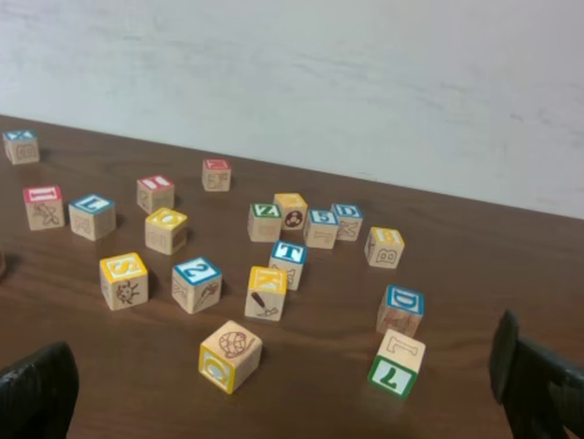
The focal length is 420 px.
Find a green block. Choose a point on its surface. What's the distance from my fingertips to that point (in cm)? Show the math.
Where the fingertips would meet: pixel (280, 380), depth ≈ 9.5 cm
Green block: pixel (392, 377), depth ≈ 29.3 cm
Forward = object depth - fingertip depth = 29.3 - 9.5 = 19.8 cm
Right of the fingertips ≈ 7.9 cm
Down from the fingertips ≈ 7.1 cm
Total distance = sqrt(forward^2 + right^2 + down^2) = sqrt(19.8^2 + 7.9^2 + 7.1^2) = 22.5 cm
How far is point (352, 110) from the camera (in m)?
0.57
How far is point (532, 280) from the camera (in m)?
0.47
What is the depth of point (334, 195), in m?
0.56
